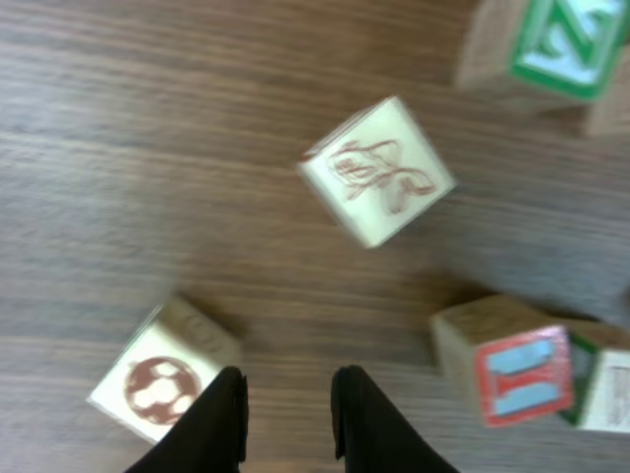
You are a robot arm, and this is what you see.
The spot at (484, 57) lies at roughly 5.1 inches from the camera.
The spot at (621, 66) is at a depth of 5.7 inches.
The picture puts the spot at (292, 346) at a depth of 6.1 inches.
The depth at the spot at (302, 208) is 5.8 inches.
